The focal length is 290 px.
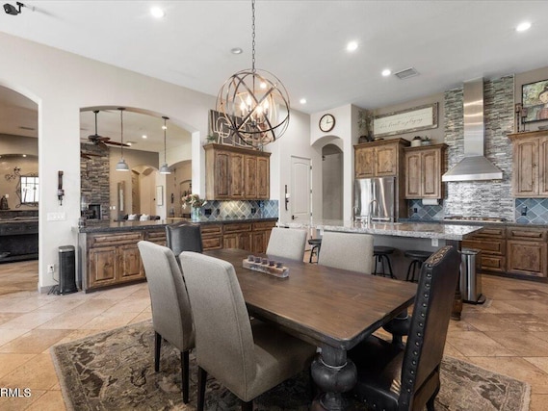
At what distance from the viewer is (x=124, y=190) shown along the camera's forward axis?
10650 mm

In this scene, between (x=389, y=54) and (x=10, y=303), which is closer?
(x=10, y=303)

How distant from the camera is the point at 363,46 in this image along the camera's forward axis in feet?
13.3

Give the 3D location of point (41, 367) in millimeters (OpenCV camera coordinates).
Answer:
(-1822, 1270, 2230)

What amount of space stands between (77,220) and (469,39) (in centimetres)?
605

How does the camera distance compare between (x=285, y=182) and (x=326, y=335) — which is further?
(x=285, y=182)

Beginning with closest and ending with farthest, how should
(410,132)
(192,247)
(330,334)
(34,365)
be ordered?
(330,334), (34,365), (192,247), (410,132)

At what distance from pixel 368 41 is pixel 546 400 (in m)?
4.08

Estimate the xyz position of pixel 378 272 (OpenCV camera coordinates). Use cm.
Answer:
(146, 94, 402)

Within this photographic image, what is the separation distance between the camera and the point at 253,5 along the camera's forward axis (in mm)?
3132

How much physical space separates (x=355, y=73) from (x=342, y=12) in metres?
1.71

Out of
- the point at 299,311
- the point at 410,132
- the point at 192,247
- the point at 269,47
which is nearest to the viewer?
the point at 299,311

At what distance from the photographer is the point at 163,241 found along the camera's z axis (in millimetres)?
4707

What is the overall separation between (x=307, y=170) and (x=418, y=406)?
19.9 ft

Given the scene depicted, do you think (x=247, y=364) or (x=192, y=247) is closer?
(x=247, y=364)

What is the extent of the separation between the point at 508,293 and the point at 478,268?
1071 millimetres

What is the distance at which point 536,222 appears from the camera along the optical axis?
4837 mm

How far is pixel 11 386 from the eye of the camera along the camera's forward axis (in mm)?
2005

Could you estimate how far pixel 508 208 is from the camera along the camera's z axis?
511 centimetres

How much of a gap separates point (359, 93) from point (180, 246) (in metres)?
4.68

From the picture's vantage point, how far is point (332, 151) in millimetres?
8473

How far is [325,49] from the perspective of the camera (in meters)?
4.12

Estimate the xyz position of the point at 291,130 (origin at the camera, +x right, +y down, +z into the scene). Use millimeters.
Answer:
(399, -1736, 6660)
